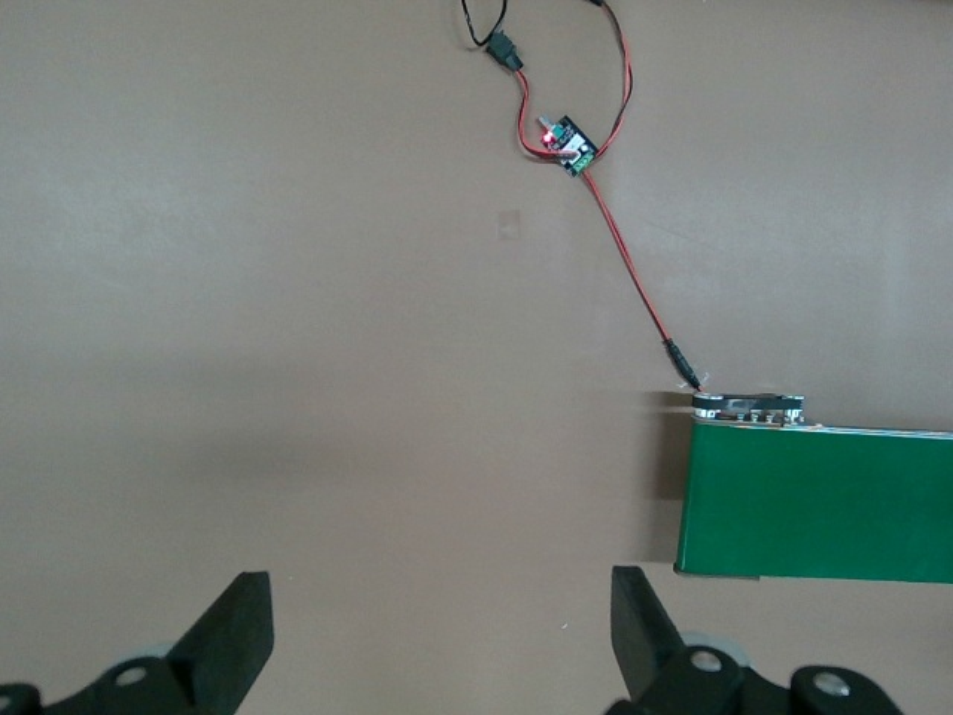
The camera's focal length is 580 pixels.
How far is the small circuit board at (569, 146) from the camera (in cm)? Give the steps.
Physical span ≈ 6.4 cm
Edge pixels: (543, 117), (587, 165)
Span in the image = √((587 − 543)² + (165 − 117)²) = 65 px
Distance from the camera = focal length × physical span / span in the image = 580 × 6.4 / 65 = 57.1 cm
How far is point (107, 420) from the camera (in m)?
0.588
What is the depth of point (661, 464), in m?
0.615
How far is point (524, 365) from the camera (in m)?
0.596
